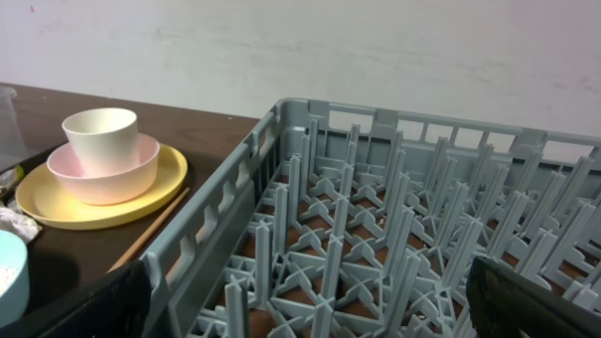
Next: the spot at (x=8, y=254) or the pink bowl at (x=107, y=188), which is closer to the camera? Return JSON.
Answer:
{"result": "spot at (x=8, y=254)"}
Next: the spot at (x=518, y=320) or the spot at (x=182, y=223), which is closer to the camera? Return JSON.
Answer:
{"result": "spot at (x=518, y=320)"}
Next: the spot at (x=117, y=12) or the spot at (x=507, y=31), which is closer to the camera? Return JSON.
Answer:
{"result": "spot at (x=507, y=31)"}
Depth of the spot at (x=406, y=99) from the viewer (centimetres)? Return JSON.
Answer:
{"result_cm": 56.0}
Distance of the spot at (x=481, y=57) from the lens (centimetres)? Return JSON.
Answer:
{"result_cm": 50.6}
